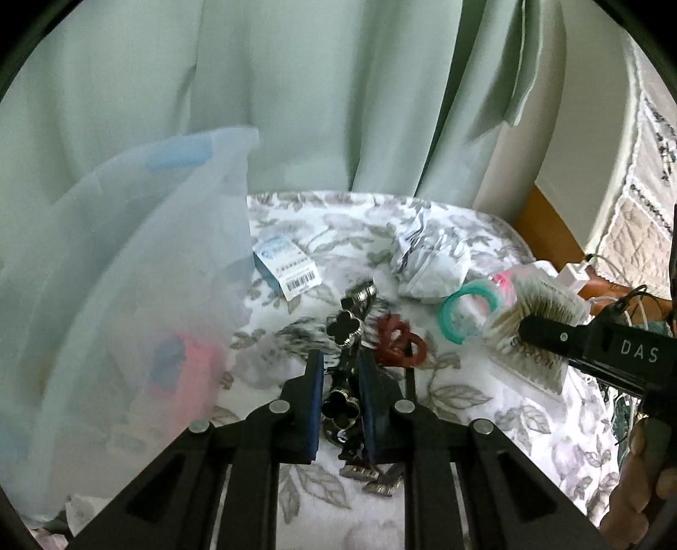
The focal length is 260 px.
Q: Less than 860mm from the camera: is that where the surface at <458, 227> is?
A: yep
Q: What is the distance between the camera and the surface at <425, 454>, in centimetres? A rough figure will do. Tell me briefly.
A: From the lens, the surface at <425, 454> is about 6cm away.
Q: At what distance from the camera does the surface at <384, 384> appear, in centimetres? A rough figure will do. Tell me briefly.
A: The surface at <384, 384> appears at a camera distance of 10cm.
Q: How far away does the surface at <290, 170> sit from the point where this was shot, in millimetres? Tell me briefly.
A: The surface at <290, 170> sits 384mm from the camera.
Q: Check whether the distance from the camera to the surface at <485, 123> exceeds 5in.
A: yep
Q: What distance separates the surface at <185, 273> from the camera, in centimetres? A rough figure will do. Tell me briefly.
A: Measured from the camera, the surface at <185, 273> is 13cm away.
